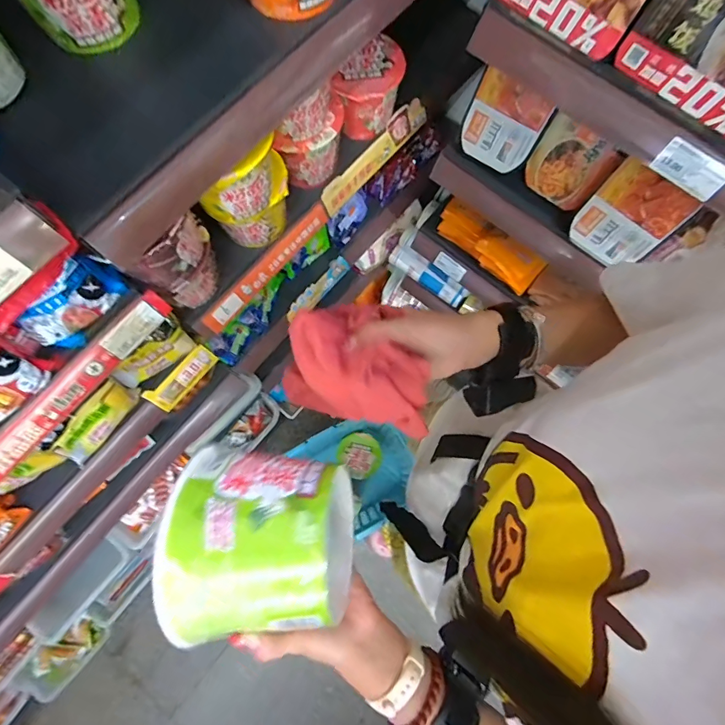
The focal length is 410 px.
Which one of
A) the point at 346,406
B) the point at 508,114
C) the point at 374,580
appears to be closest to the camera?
the point at 346,406

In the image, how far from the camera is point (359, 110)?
2.367 feet

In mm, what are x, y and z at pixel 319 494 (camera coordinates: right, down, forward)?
(-30, 93, 292)

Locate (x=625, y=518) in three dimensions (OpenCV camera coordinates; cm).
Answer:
(14.4, 8.6, 22.7)

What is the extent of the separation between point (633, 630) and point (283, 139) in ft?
2.32

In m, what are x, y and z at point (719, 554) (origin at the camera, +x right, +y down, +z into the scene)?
(0.158, 0.085, 0.183)

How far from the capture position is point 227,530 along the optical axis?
27.7 centimetres

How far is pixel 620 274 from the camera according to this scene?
0.36m

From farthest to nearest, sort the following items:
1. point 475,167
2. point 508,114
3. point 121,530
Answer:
point 121,530
point 475,167
point 508,114

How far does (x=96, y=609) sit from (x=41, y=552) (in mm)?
504

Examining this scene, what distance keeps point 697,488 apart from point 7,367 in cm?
60.7

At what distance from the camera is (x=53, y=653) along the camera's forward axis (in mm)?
1182

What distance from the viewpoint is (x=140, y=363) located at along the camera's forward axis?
0.69 m

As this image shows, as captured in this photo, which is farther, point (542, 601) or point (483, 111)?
point (483, 111)

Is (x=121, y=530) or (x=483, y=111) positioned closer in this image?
(x=483, y=111)

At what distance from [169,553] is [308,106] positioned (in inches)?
23.40

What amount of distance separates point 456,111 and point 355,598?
122.3cm

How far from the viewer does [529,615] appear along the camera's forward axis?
0.27 metres

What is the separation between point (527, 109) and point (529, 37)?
159 millimetres

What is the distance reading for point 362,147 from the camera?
0.82 metres

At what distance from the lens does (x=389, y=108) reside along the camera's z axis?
746mm

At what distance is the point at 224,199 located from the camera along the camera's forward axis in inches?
22.16

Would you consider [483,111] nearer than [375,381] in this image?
No
